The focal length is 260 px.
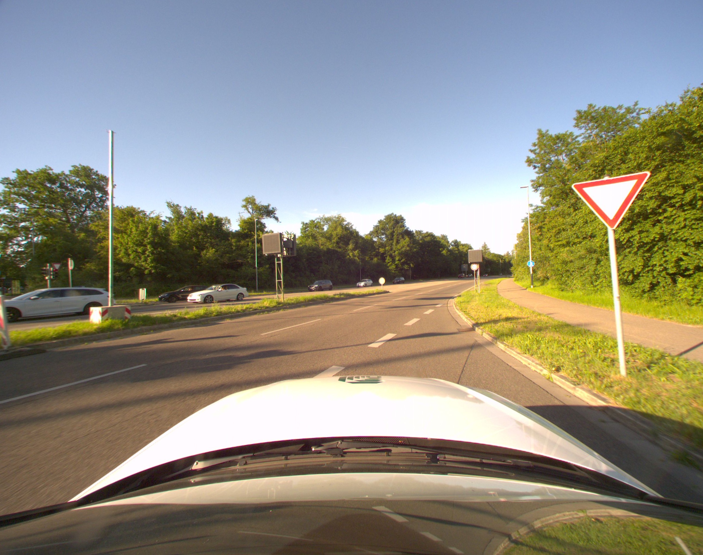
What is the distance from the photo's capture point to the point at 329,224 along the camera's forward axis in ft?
205

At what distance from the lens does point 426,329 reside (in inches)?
306

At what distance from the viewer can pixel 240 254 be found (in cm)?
4181

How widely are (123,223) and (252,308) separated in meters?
33.1

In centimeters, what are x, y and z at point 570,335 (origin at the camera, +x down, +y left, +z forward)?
(133, -485, 595)

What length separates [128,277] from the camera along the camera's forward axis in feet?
103

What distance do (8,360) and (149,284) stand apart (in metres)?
29.7

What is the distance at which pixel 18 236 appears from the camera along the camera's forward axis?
35659 millimetres

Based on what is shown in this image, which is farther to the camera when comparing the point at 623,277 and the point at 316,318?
the point at 623,277

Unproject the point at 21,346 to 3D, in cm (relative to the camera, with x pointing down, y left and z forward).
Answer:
(154, 744, 584)

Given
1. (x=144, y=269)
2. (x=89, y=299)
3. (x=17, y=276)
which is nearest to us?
(x=89, y=299)

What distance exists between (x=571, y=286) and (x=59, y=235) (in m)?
55.6

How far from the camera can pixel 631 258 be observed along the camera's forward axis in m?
10.4

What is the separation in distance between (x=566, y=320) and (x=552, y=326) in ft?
3.56

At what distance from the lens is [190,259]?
34563 millimetres

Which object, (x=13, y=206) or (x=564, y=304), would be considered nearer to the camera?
(x=564, y=304)

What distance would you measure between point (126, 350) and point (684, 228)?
16803mm

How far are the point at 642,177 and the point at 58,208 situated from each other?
209ft

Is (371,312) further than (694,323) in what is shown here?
Yes

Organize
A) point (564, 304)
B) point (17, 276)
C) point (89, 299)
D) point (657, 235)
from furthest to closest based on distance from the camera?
point (17, 276) > point (89, 299) > point (564, 304) > point (657, 235)

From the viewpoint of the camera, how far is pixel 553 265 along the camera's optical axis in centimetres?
2121

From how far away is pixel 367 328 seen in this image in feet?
26.6

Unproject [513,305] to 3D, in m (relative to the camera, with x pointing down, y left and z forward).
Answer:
(1.33, -7.10, 11.91)
